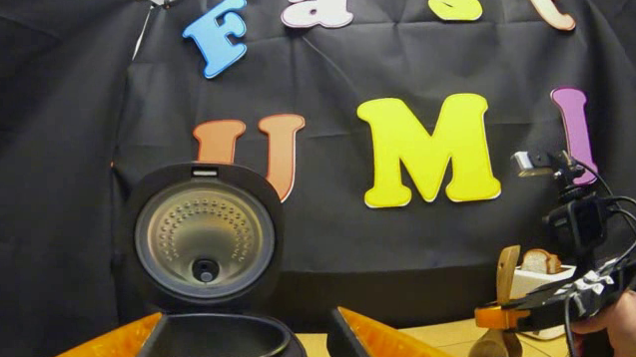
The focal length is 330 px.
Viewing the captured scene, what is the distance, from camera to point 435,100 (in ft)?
2.349

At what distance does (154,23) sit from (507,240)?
4.733 ft

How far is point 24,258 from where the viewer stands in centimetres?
50.5

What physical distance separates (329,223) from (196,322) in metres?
0.409

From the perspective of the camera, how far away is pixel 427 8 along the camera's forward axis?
0.759m

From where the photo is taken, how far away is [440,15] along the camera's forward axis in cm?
74.5

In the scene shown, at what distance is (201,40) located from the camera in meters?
0.948

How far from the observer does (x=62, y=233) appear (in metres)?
0.623

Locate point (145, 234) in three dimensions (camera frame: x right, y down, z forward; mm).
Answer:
(-230, 88, 374)

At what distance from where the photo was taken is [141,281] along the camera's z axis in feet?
1.220

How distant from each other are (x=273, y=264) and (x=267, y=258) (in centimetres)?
1.3

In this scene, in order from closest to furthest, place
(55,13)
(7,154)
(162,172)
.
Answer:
(162,172)
(7,154)
(55,13)

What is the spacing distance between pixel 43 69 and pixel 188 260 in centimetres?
79.5

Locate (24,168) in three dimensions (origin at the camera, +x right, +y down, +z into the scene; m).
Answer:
(-0.738, -0.036, 0.547)

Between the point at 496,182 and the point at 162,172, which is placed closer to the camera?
the point at 162,172

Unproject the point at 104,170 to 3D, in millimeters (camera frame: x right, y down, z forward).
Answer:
(-640, -32, 796)

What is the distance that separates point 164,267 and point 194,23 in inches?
40.01

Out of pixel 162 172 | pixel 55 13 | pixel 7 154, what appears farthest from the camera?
pixel 55 13

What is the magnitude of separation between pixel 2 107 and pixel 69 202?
368 millimetres

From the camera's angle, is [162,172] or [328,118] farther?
[328,118]

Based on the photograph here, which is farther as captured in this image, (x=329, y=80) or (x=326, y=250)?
(x=329, y=80)

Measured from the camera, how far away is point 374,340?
0.117 metres

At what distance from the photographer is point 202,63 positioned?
93.4 centimetres
